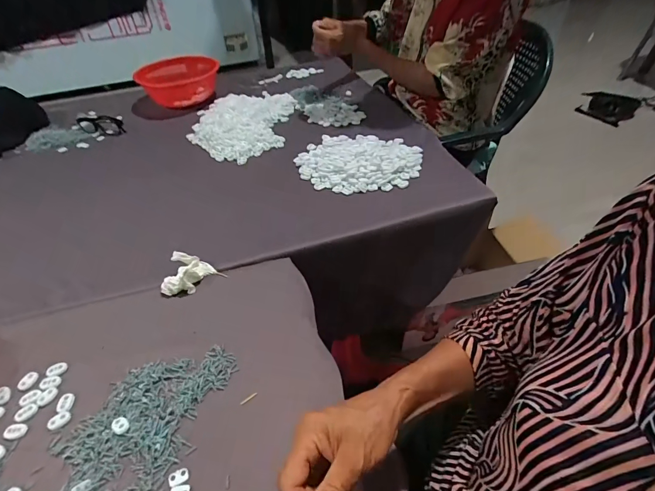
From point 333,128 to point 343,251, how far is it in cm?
41.0

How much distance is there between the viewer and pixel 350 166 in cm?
74.9

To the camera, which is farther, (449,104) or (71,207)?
(449,104)

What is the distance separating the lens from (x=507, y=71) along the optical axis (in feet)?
2.801

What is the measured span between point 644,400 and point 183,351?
0.455 m

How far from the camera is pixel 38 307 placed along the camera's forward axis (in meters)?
0.541

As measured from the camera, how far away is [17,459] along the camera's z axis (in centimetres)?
38.2

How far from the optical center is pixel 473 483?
0.341 meters

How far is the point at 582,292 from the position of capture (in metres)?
0.281

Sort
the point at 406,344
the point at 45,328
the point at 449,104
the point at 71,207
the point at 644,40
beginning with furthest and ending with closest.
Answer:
the point at 644,40
the point at 406,344
the point at 449,104
the point at 71,207
the point at 45,328

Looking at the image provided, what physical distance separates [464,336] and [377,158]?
46.8 centimetres

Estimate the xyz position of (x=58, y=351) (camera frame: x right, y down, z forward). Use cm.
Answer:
(-34.6, 13.6, 46.8)

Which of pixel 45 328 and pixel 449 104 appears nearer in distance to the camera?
pixel 45 328

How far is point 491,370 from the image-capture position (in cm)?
36.9

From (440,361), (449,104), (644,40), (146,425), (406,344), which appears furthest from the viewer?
(644,40)

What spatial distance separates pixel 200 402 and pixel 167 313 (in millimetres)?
147

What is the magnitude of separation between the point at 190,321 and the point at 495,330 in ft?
1.266

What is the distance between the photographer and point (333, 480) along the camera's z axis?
0.268 metres

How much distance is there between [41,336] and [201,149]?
532 mm

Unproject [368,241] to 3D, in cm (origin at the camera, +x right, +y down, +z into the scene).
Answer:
(7.2, -0.8, 64.2)

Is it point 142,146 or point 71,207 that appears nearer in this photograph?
point 71,207

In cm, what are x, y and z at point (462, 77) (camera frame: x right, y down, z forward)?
(30.2, -37.7, 81.2)

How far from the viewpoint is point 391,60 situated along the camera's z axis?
854 millimetres
